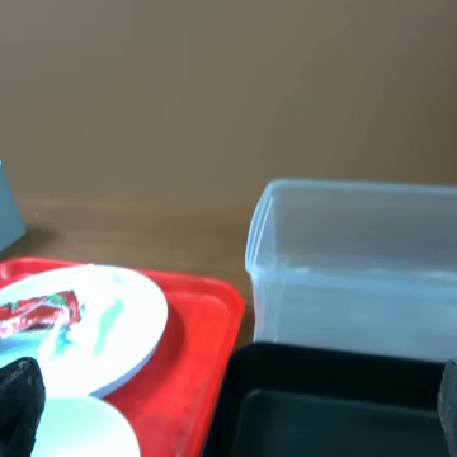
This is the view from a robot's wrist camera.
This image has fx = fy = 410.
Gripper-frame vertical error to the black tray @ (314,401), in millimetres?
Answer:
down 173 millimetres
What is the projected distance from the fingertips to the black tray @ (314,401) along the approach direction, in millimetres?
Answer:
approx. 153 millimetres
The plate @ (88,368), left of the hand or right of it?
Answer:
left
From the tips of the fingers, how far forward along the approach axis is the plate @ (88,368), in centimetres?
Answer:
approx. 18.3 centimetres
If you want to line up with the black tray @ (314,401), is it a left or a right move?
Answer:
right
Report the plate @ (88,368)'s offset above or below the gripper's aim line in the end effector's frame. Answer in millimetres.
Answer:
down 172 millimetres
